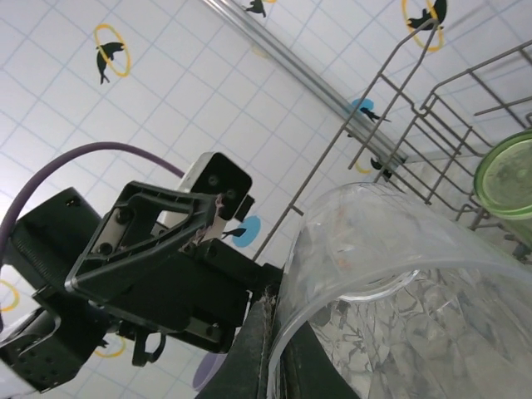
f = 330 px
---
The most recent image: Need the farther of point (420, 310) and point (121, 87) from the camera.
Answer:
point (121, 87)
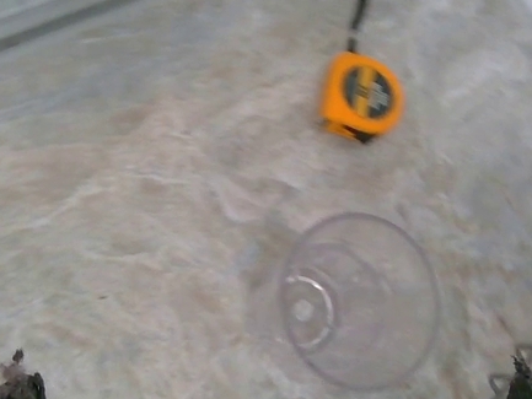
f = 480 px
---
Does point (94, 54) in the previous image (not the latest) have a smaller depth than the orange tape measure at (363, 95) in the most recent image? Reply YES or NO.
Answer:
NO
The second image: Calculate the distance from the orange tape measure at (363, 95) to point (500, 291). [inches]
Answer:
7.1 inches
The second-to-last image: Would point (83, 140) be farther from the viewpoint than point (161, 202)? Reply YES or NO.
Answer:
YES
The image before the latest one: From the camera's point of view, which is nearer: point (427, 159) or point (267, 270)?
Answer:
point (267, 270)
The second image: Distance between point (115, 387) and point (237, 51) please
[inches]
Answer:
9.2 inches
